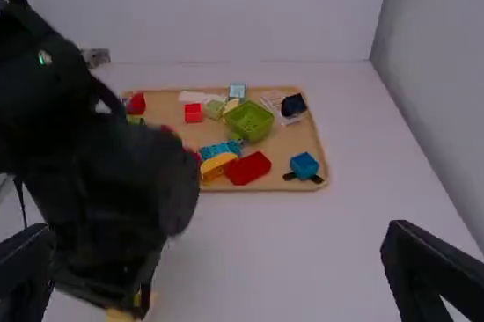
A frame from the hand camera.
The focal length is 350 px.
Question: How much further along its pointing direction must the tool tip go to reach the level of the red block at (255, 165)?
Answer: It's 37.3 cm.

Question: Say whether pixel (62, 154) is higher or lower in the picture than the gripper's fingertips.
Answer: Pixel (62, 154) is higher in the picture.

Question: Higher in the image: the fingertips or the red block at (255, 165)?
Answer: In the image, the red block at (255, 165) appears higher than the fingertips.

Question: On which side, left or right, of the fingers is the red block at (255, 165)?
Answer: The answer is right.

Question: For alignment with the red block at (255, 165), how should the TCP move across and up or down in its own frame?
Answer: Shift 5.4 cm right and 22.8 cm down.

